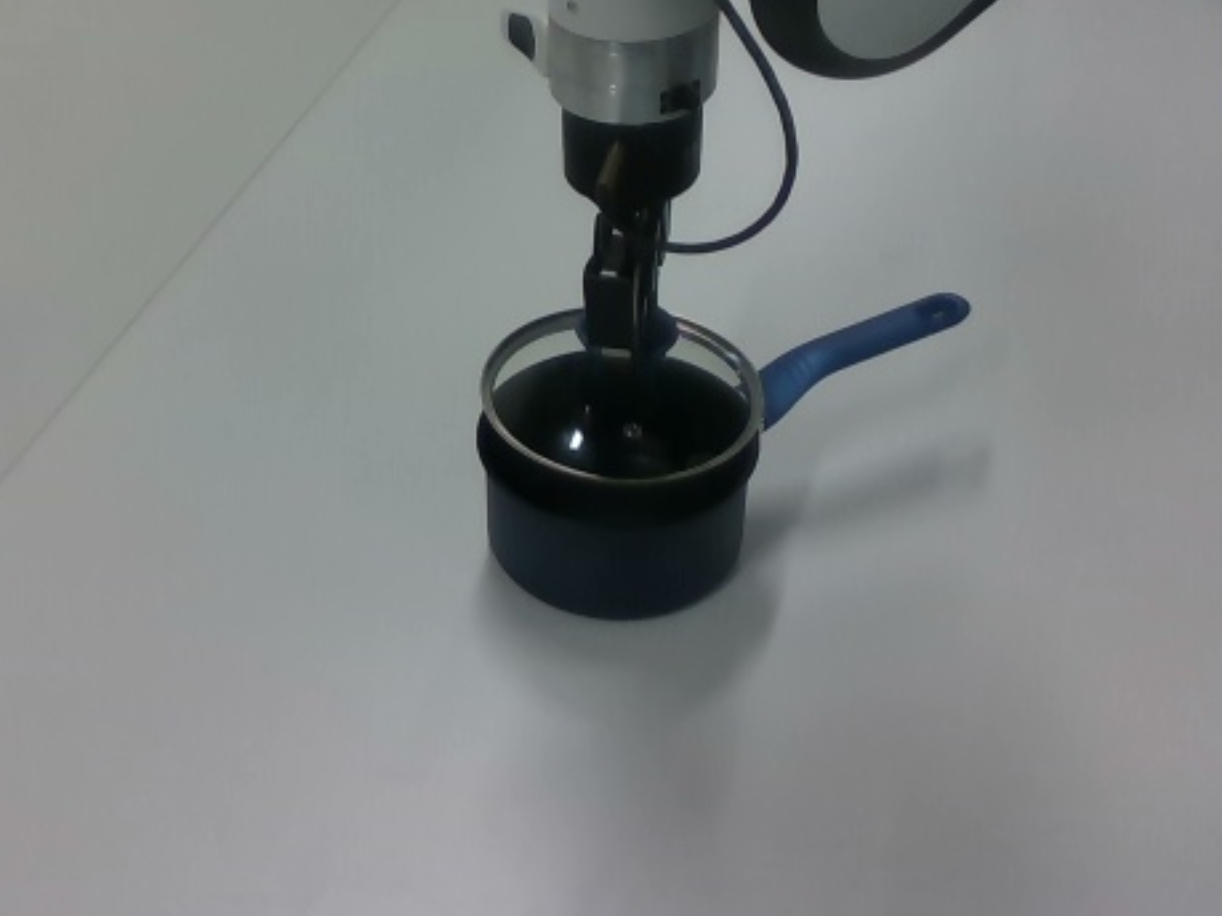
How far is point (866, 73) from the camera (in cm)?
72.7
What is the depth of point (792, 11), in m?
0.70
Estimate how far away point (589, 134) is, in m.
0.84
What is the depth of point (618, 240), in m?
0.87
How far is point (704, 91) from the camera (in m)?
0.82
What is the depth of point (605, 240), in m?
0.87
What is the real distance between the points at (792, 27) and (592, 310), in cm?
21.0
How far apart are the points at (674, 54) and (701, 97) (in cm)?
3.6
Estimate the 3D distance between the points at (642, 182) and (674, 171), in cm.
1.8
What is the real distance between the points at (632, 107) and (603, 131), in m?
0.03
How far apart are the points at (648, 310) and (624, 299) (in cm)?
12.2
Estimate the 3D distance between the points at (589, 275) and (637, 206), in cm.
4.4
